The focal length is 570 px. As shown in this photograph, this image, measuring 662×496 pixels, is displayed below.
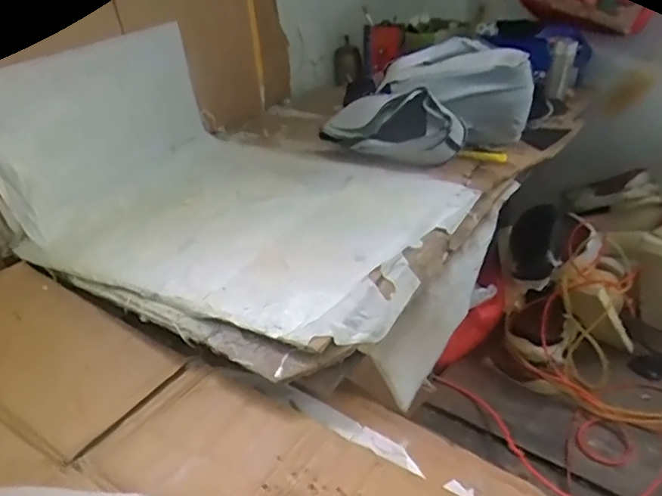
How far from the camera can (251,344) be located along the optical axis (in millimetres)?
857

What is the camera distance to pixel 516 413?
1.557 m

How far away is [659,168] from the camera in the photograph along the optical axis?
1697 mm

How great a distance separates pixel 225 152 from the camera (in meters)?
1.408

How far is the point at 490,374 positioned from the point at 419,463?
1.004 m

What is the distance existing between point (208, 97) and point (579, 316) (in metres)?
1.243

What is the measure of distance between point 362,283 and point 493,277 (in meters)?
0.912

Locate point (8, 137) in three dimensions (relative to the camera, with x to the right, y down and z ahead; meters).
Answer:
(-0.622, -0.212, 1.097)

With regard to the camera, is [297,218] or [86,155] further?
[86,155]

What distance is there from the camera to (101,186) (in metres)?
1.256

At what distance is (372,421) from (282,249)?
34.6cm

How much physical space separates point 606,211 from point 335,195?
1.029 meters

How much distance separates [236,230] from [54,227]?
389 millimetres

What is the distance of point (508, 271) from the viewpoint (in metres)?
1.685

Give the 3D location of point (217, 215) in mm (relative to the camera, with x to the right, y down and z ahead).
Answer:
(-229, -65, 1146)

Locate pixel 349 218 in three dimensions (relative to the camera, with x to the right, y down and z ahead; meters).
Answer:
(0.035, -0.057, 1.079)

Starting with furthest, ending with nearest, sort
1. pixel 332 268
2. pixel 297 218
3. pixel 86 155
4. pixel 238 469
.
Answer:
pixel 86 155
pixel 297 218
pixel 332 268
pixel 238 469

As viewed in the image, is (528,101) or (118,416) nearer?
(118,416)

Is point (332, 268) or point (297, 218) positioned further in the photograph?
point (297, 218)

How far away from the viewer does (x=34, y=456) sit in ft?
2.472

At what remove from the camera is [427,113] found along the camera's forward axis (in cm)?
123.8

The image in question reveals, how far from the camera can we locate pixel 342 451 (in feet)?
2.464

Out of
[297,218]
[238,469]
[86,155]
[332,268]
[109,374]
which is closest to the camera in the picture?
[238,469]
